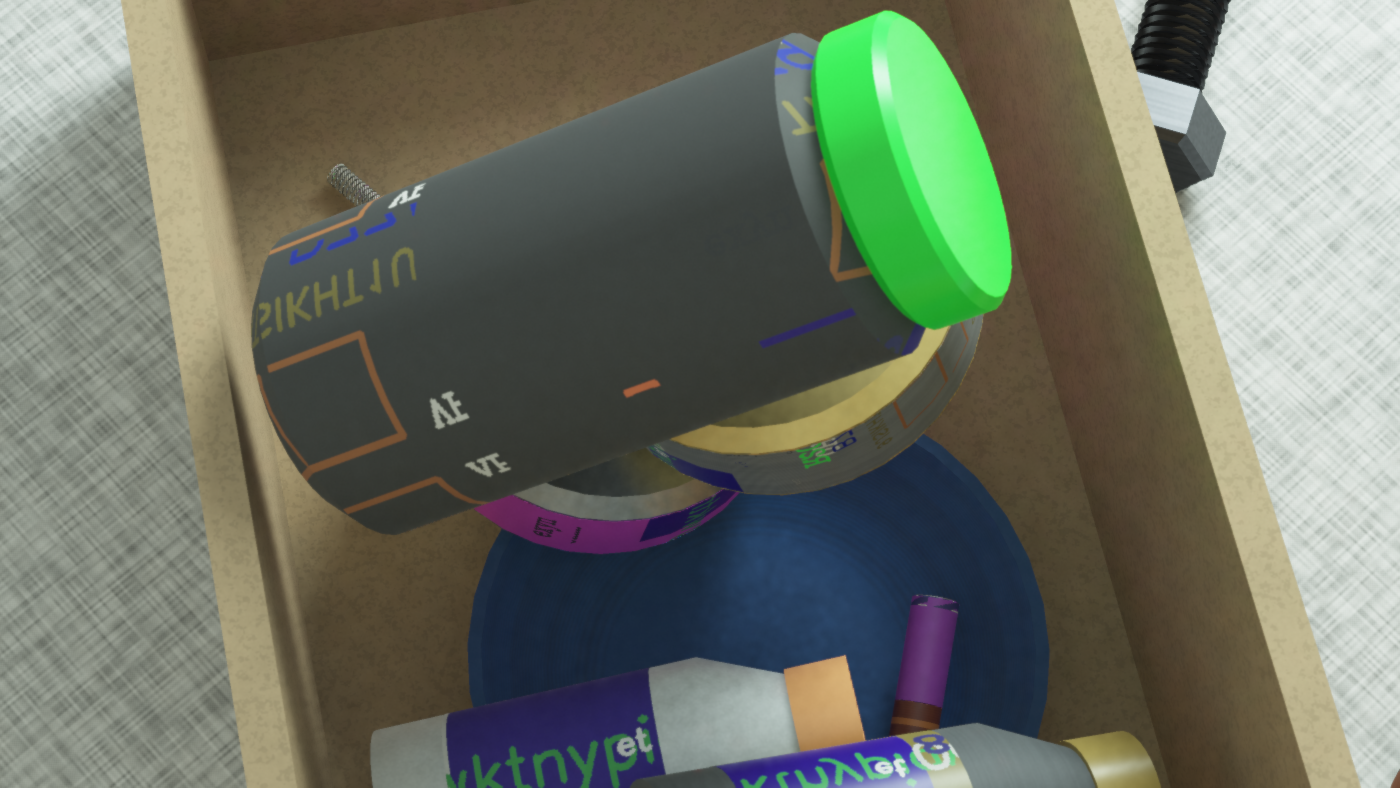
depth of the spot at pixel (977, 657) relative to the jar at (631, 276), how much more
Use cm.

13.4

which is deeper the spot at pixel (1261, 477) or the spot at pixel (1196, 118)

spot at pixel (1196, 118)

Check which of the spot at pixel (65, 760) and the spot at pixel (516, 456) is farther from the camera.

spot at pixel (65, 760)

